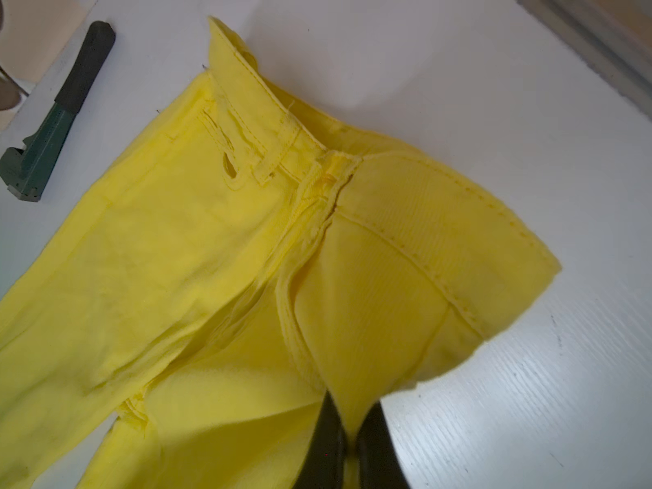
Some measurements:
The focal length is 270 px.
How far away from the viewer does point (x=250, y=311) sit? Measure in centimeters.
24cm
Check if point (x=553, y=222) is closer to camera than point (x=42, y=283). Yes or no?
yes
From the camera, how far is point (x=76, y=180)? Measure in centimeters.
36cm
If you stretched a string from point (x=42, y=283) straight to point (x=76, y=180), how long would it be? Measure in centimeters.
12cm
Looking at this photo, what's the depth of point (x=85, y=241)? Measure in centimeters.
34cm
